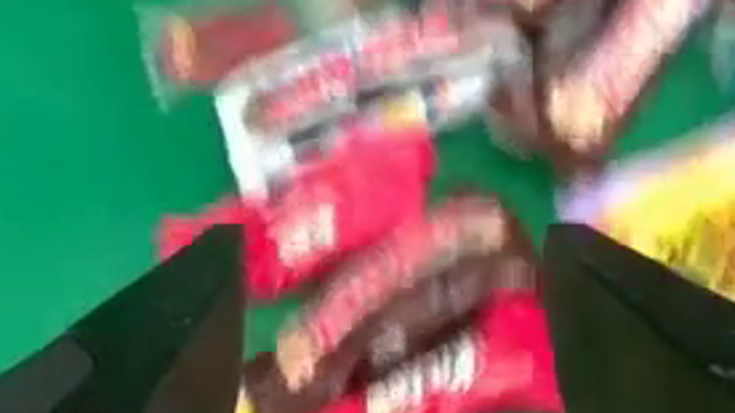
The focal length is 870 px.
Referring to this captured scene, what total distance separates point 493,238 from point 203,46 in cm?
12.1

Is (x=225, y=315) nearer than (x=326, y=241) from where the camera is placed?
Yes

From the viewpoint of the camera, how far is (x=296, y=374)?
9.32 inches

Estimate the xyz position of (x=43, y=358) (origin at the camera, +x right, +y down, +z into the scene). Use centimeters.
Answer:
(-2.7, 1.2, 7.0)

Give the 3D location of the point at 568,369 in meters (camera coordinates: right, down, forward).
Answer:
(0.022, 0.018, 0.100)

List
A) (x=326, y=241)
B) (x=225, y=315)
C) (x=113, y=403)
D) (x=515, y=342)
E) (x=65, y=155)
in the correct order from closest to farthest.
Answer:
(x=113, y=403) < (x=225, y=315) < (x=515, y=342) < (x=326, y=241) < (x=65, y=155)

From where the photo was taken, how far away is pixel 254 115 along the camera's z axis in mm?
274

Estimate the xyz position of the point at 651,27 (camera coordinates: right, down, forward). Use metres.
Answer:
(0.086, -0.055, 0.267)

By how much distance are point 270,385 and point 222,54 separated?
0.380ft

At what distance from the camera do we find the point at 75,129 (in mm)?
296

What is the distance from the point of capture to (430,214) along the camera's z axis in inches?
10.19

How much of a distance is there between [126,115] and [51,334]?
0.256 feet

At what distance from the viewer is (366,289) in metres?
0.241

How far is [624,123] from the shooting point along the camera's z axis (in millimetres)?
270

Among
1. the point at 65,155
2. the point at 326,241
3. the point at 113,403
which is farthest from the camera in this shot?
the point at 65,155

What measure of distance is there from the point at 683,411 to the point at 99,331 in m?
0.050

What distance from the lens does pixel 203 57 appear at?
0.294 metres

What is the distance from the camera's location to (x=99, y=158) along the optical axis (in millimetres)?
291

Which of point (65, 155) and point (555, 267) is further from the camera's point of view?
point (65, 155)

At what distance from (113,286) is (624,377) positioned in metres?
0.217

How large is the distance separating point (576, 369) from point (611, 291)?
1.4 cm

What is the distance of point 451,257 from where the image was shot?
0.244 m

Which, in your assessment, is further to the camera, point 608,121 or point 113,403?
point 608,121
